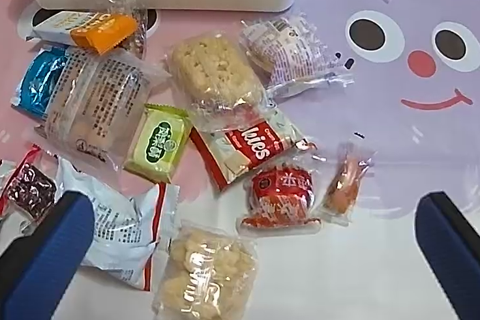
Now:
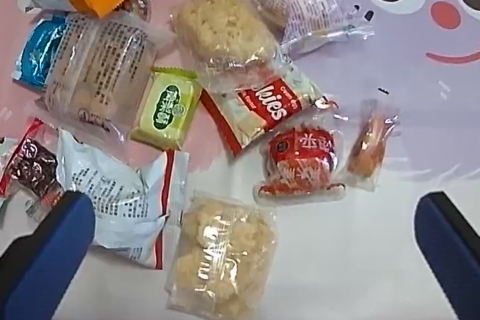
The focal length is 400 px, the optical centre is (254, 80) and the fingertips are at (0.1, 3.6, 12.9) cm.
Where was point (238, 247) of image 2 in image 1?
[222, 272]
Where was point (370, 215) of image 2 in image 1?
[344, 248]
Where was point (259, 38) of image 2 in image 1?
[247, 83]
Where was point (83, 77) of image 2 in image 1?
[82, 109]
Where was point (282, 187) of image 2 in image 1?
[263, 220]
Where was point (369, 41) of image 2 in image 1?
[348, 88]
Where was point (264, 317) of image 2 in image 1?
out of view
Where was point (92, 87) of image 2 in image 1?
[91, 119]
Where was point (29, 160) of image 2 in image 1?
[26, 183]
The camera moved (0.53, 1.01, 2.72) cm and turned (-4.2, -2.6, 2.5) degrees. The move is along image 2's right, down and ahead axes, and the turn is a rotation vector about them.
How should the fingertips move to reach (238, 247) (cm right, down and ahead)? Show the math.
In image 1: (222, 272)
Lens distortion: too large to triangulate
Depth by eye: about 25.7 cm
Right of the camera: about -1.1 cm
Down from the camera: about 11.4 cm
From the fingertips = (right, down, depth) - fingertips = (-1.1, 11.4, 25.7) - (0.1, 3.6, 12.9) = (-1.2, 7.8, 12.8) cm
If I closed now, would that point be between the fingertips? no
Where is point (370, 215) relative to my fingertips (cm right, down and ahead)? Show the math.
In image 1: (344, 248)
Lens distortion: too large to triangulate
Depth by eye: about 28.3 cm
Right of the camera: about 8.8 cm
Down from the camera: about 10.3 cm
From the fingertips = (right, down, depth) - fingertips = (8.8, 10.3, 28.3) - (0.1, 3.6, 12.9) = (8.7, 6.7, 15.4) cm
If I closed now, would that point be between the fingertips? no
